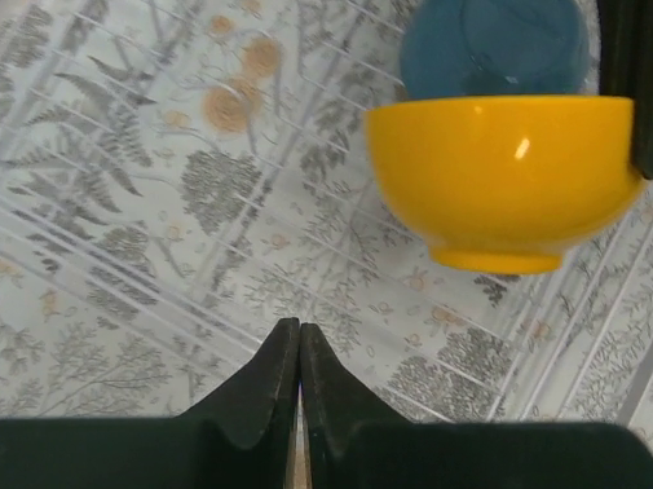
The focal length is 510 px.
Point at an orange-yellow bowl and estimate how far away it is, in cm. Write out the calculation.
Pixel: (502, 181)
Edge pixels: (380, 188), (643, 181)
Apparent size = √((643 − 380)² + (188 − 181)²) = 263 px
True size ≈ 8.7 cm
Depth = focal length × true size ÷ apparent size = 510 × 8.7 ÷ 263 = 16.9 cm
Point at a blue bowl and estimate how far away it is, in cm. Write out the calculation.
Pixel: (499, 30)
Edge pixels: (405, 33), (585, 27)
Apparent size = √((585 − 405)² + (33 − 27)²) = 180 px
True size ≈ 10.3 cm
Depth = focal length × true size ÷ apparent size = 510 × 10.3 ÷ 180 = 29.2 cm
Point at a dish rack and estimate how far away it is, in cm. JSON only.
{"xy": [146, 140], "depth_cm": 35.4}
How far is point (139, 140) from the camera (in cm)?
35.4
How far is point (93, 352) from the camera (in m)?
0.342
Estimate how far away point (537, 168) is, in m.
0.153
